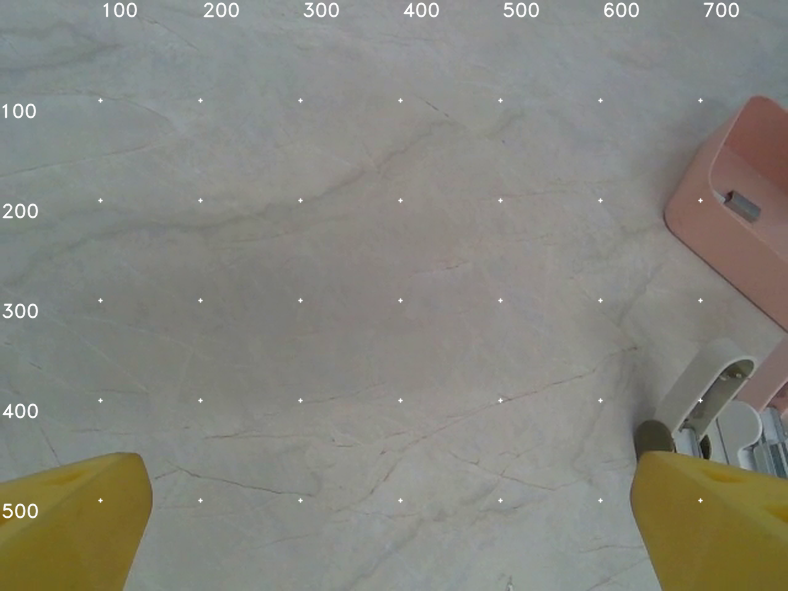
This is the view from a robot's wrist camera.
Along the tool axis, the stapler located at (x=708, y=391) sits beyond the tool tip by 13.1 cm.
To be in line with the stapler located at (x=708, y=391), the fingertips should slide 16.4 cm to the right.
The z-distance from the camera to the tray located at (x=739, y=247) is 31.0 cm.
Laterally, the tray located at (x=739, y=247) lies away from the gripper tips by 22.8 cm to the right.
